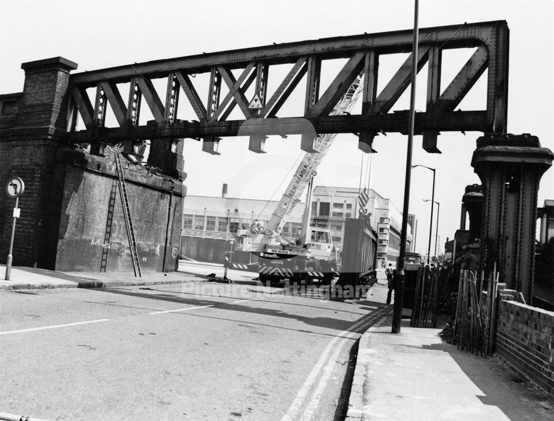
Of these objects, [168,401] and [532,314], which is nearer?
[168,401]

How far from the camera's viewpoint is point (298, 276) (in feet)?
82.4

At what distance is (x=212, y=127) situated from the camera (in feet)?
50.8

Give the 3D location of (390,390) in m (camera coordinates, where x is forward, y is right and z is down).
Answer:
(5.95, 1.37, 2.17)

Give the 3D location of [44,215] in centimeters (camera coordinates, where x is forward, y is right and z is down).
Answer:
(1895, -894, 20)

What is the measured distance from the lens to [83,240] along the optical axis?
19797 millimetres

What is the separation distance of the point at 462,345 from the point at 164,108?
1210 centimetres

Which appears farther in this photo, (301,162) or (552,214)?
(301,162)

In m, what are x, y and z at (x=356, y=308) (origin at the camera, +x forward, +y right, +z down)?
(17.86, 2.88, 3.54)

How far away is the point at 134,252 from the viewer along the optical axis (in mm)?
20922

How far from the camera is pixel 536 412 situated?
5.45 m

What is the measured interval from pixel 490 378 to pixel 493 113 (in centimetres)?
751

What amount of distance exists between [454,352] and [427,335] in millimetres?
2110

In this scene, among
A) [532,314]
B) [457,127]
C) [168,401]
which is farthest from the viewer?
[457,127]

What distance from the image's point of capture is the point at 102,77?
1827 cm

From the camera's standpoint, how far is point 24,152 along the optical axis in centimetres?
1967

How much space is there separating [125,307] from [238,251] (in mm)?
32077

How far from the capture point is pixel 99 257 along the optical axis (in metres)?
20.8

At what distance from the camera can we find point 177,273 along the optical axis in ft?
87.0

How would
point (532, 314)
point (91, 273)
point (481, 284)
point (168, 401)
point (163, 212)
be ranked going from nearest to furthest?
point (168, 401)
point (532, 314)
point (481, 284)
point (91, 273)
point (163, 212)

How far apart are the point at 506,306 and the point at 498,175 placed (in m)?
4.43

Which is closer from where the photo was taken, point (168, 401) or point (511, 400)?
point (168, 401)

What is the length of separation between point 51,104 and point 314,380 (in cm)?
1701
